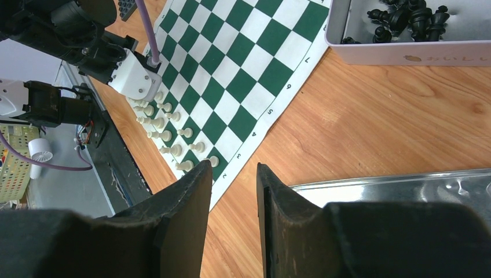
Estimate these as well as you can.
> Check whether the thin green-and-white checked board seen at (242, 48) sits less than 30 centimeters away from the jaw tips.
Yep
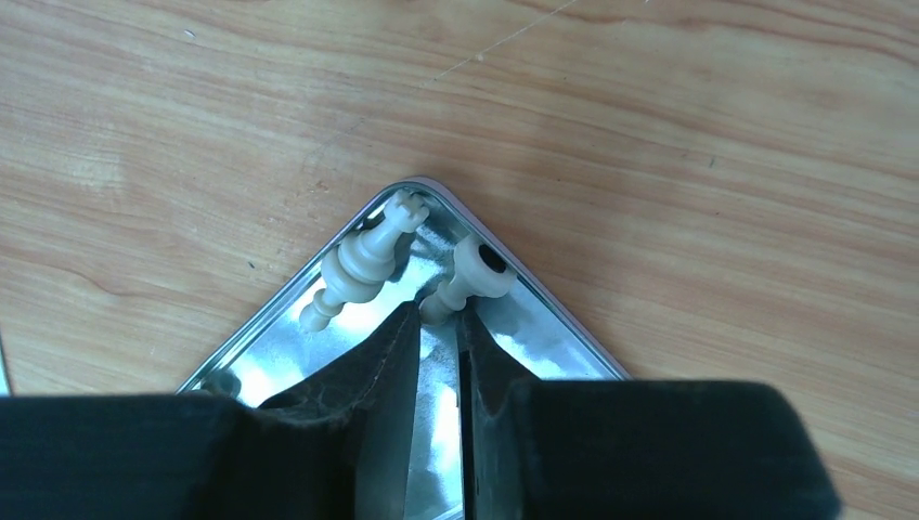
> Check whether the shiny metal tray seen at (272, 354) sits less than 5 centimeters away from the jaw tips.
Nope
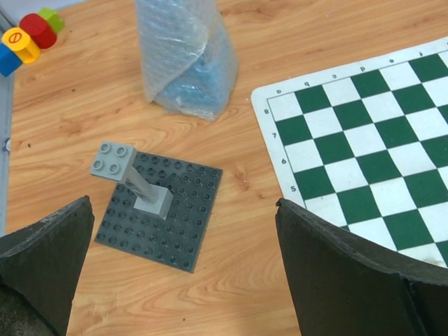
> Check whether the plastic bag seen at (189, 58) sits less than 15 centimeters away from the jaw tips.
Nope
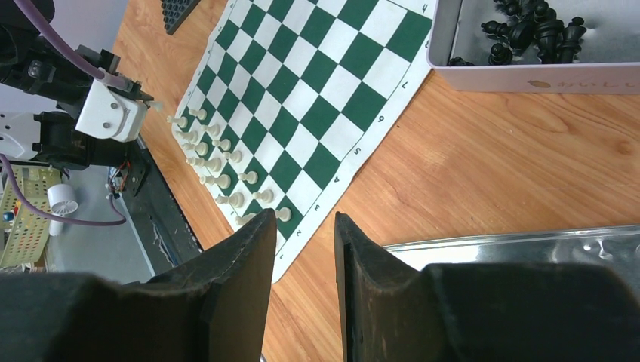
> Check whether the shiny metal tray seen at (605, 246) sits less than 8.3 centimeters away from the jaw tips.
Nope
